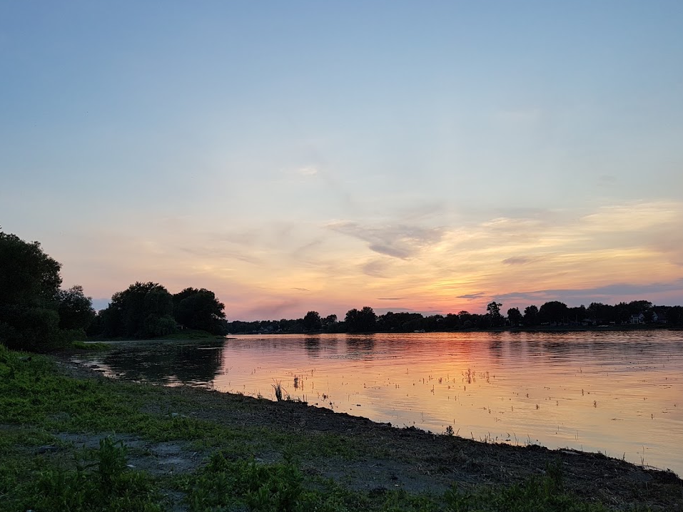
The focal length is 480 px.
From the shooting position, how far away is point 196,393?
76.5 feet

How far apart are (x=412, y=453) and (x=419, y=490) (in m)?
3.55

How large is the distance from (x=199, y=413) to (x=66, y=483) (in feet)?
32.3

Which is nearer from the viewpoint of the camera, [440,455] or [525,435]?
[440,455]

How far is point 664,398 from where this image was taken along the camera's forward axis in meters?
21.8

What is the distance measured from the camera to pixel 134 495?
7.53 metres

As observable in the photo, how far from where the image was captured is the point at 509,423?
17.9 m

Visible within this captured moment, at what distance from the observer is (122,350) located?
74947mm

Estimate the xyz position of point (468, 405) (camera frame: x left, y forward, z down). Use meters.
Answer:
(-5.78, 22.04, 6.83)

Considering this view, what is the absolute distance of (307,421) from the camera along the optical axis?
55.9ft

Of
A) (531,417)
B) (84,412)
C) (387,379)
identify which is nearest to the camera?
(84,412)

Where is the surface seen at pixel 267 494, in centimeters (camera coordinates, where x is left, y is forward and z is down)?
(110, 719, 355)

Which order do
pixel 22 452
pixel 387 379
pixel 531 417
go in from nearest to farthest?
1. pixel 22 452
2. pixel 531 417
3. pixel 387 379

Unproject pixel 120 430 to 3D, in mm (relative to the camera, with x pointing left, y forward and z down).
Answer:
(5850, 12774, 4628)

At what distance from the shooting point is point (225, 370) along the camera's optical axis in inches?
1629

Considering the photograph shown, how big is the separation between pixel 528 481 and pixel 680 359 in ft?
131

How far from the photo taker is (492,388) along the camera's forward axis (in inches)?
1065

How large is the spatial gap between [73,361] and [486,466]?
46.4 metres

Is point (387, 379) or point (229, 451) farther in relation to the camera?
point (387, 379)

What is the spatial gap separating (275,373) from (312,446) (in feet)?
91.2

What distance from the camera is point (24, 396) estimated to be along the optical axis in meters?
16.8

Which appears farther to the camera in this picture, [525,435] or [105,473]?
[525,435]

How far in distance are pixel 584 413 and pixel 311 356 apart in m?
43.3
